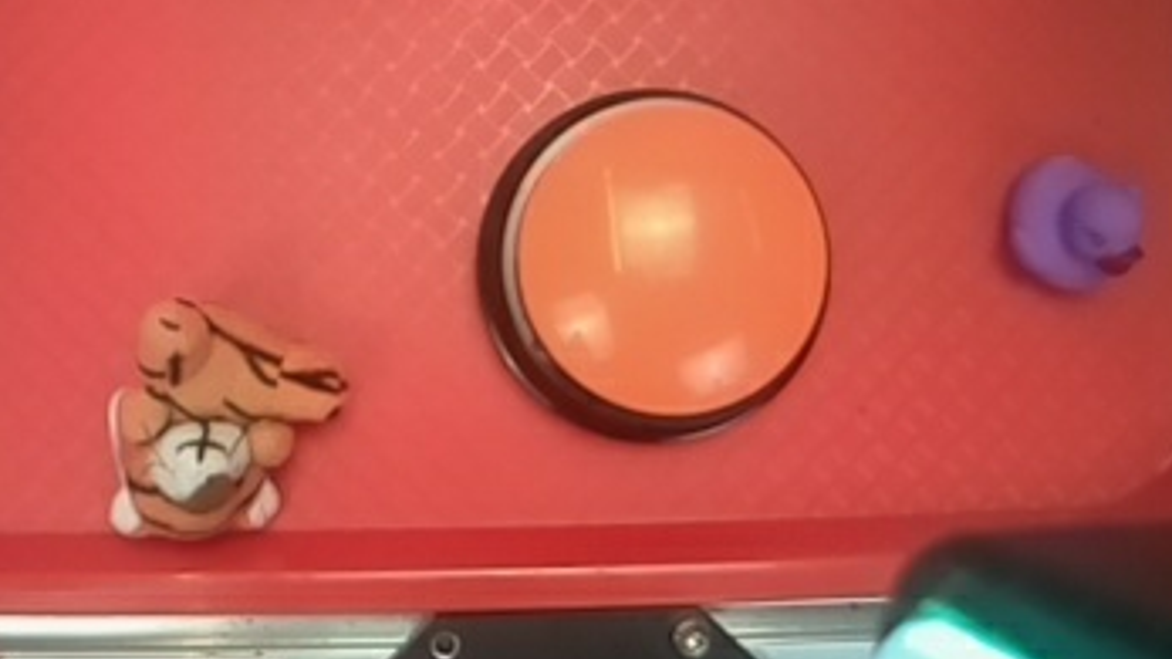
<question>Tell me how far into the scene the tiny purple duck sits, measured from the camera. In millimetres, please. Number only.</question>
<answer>277</answer>
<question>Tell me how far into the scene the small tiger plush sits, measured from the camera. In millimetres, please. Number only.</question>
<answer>266</answer>
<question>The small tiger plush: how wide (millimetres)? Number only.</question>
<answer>45</answer>
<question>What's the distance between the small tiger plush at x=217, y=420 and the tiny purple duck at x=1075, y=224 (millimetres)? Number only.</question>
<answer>219</answer>
